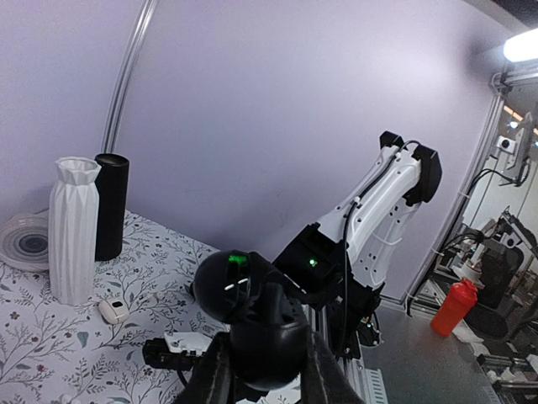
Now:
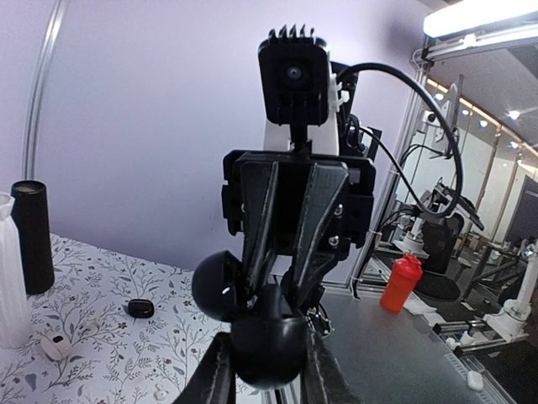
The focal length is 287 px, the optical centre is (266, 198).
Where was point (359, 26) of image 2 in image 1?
[442, 44]
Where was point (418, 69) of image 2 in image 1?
[496, 93]
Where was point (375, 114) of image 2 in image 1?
[451, 134]
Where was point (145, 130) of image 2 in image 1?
[229, 123]
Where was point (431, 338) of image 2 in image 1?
[473, 368]
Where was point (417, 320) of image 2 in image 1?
[463, 347]
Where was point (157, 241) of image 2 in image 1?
[226, 230]
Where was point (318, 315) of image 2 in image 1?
[370, 325]
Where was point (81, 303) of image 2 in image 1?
[145, 276]
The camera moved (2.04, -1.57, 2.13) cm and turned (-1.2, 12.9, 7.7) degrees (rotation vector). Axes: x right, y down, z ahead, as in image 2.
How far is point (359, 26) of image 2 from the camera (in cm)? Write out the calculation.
Match in image 1: (442, 44)
Lens distortion: too large to triangulate
Depth by eye ≈ 64.3 cm
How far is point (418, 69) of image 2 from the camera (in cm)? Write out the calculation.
Match in image 1: (496, 93)
Lens distortion: too large to triangulate
Depth by eye ≈ 68.1 cm
